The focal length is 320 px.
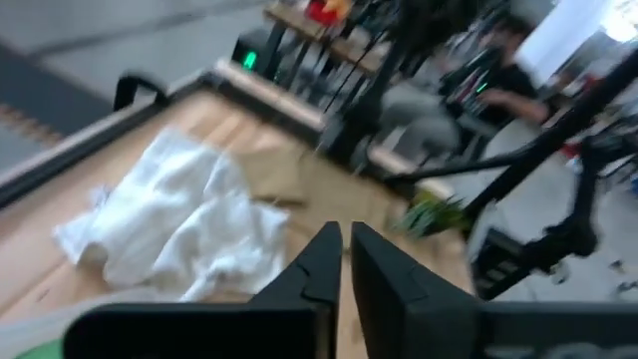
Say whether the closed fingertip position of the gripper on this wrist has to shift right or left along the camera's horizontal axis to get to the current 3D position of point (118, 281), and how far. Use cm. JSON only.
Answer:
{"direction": "left", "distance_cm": 24.0}

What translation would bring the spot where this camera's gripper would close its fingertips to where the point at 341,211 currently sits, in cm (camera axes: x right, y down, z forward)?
(3.2, 4.2, 56.1)

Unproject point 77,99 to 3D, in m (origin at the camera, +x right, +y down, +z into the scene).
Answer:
(-1.446, -0.492, 1.894)

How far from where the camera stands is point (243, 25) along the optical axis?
158.86 inches

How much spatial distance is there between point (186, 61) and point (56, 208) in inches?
108.02

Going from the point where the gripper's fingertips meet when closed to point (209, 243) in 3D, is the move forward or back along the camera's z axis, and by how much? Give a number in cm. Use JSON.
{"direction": "forward", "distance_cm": 32.3}

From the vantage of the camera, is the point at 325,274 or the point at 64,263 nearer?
the point at 325,274

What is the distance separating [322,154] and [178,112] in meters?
0.335

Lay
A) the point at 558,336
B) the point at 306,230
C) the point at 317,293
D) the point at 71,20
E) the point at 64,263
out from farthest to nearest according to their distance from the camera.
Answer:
the point at 71,20 > the point at 306,230 > the point at 64,263 > the point at 317,293 > the point at 558,336

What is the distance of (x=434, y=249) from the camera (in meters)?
0.725

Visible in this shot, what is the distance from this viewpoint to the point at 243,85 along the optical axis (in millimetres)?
854

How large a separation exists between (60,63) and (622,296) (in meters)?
5.389

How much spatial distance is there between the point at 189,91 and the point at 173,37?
2.788m

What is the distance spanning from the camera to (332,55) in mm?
1744

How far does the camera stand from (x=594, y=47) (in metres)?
3.828

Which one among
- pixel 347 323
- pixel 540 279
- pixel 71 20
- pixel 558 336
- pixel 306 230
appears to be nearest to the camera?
pixel 558 336

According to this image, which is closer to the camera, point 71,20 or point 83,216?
point 83,216

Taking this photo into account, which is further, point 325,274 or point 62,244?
point 62,244

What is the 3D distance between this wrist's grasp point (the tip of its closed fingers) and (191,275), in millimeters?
347

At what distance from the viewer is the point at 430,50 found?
53.4 centimetres

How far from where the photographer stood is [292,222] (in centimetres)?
58.5

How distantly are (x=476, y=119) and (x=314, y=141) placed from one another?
1.682 meters

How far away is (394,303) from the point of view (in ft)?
0.208

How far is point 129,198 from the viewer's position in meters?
0.409

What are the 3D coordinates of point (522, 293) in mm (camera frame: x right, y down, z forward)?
(1636, 903, 2593)

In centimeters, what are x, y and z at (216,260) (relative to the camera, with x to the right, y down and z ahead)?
(-13.8, 10.4, 42.6)

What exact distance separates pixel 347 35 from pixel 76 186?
1.727 metres
